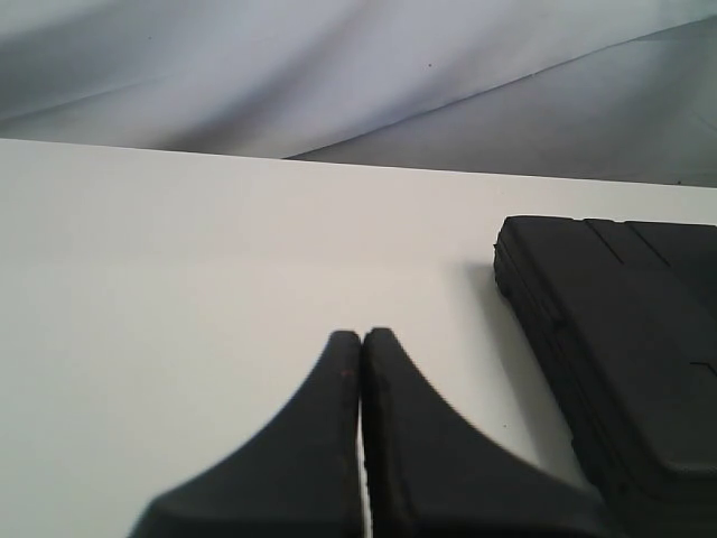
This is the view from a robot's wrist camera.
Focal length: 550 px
is the camera less than 30 centimeters away from pixel (x=416, y=220)
(Y/N)

N

dist pixel (x=646, y=480) to the case at (x=627, y=325) in cm? Tell me briefly.

~11.2 centimeters

What is the distance between pixel (x=555, y=139) and pixel (x=118, y=445), measured point to point in cm? Tell me briefly.

Roughly 86.7 centimeters.

Of the case at (x=627, y=325) and pixel (x=111, y=25), which lies nearer to the camera? Tell me briefly.

The case at (x=627, y=325) is closest.

